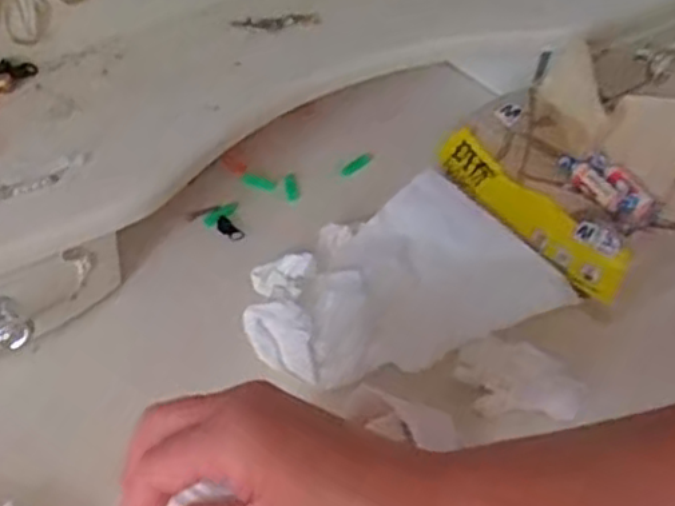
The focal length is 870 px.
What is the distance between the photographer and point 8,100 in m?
0.518

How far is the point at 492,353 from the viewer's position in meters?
0.505

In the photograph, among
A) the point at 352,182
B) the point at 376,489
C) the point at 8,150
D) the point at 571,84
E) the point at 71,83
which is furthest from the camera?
the point at 352,182

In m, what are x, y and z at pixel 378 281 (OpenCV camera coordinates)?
(0.025, 0.017, 0.552)

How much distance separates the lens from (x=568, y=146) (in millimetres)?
610

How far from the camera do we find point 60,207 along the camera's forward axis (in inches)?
18.55

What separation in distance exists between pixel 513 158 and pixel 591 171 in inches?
1.91

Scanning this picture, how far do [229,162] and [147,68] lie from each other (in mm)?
103

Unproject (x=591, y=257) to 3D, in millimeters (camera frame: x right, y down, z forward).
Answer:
(151, 2, 553)

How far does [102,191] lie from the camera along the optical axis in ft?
1.584

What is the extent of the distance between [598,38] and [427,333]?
0.299 meters

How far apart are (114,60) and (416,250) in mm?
232

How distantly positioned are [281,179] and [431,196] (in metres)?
0.122

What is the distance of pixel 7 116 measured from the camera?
0.505 meters

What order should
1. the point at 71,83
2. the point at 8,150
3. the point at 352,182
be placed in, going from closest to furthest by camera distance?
the point at 8,150 < the point at 71,83 < the point at 352,182

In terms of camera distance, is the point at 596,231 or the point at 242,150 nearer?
the point at 596,231

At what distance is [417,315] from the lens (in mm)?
550

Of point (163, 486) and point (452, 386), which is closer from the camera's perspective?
point (163, 486)

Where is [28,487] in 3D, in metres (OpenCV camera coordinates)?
(-0.162, 0.124, 0.442)

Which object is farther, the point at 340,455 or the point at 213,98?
the point at 213,98

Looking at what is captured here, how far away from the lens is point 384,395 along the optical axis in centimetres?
47.0

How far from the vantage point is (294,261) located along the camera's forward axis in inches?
21.45

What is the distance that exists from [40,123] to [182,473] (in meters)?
0.278
